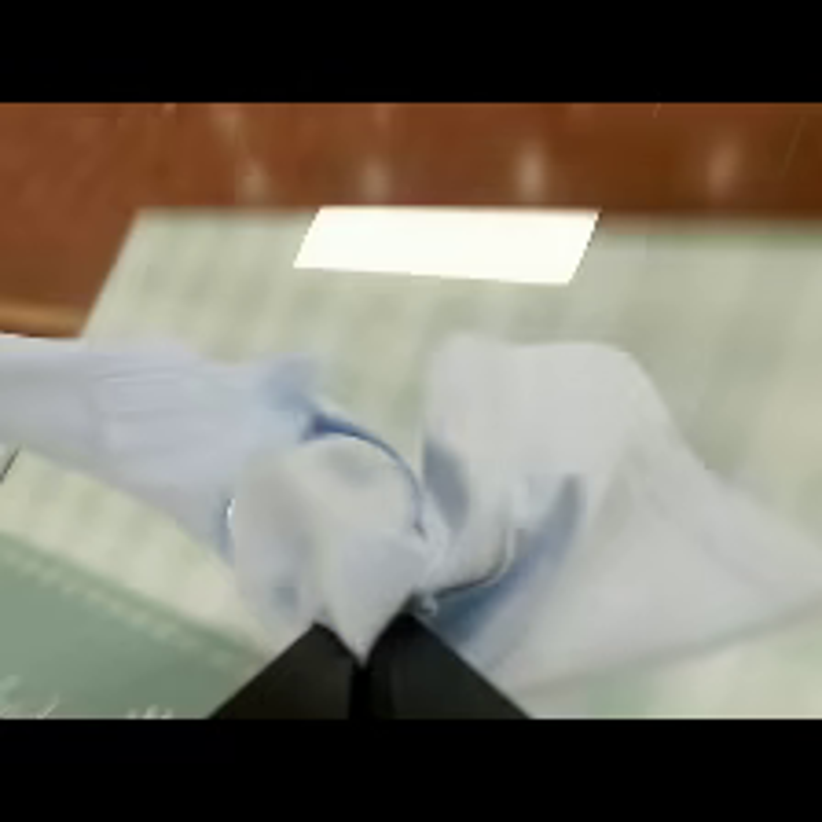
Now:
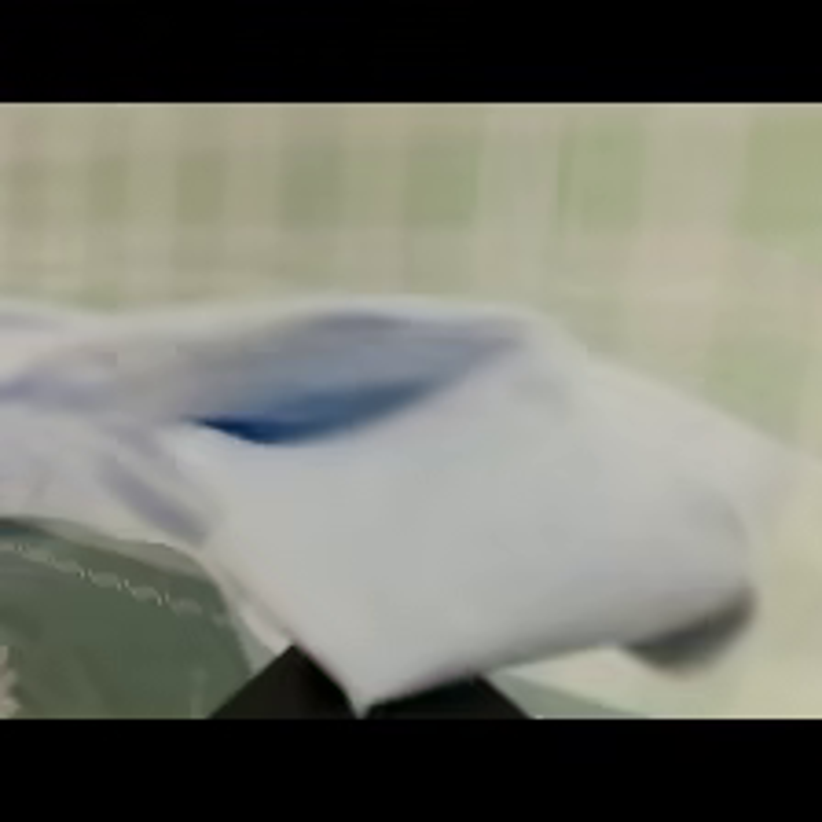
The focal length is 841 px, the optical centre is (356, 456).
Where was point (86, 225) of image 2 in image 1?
[401, 384]
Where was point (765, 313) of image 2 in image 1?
out of view
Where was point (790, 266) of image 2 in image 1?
out of view
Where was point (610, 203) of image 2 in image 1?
out of view
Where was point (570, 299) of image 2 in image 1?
out of view
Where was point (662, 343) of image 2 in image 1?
out of view
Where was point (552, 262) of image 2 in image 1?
out of view
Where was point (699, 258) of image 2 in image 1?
out of view
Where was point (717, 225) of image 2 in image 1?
out of view
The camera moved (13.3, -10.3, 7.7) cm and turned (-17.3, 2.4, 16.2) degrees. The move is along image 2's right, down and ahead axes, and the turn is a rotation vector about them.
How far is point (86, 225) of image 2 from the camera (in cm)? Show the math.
In image 1: (401, 384)
Lens distortion: small
Without the rotation = (401, 384) rotated by (17.3, -2.4, -16.2) degrees = (307, 111)
Parallax in x = 307 - 86 = 221 px
Pixels from centre = 307 - 356 = -49 px
Depth = (focal length × move right - pixels from centre × move ahead) / parallax = (841 × 13.3 - (-49) × 7.7) / 221 = (11185.3 - (-377.3)) / 221 = 11562.6 / 221 = 52.3 cm
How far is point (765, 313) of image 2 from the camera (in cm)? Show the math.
In image 1: out of view, so can't triangulate
Estimated depth ≈ 33.5 cm
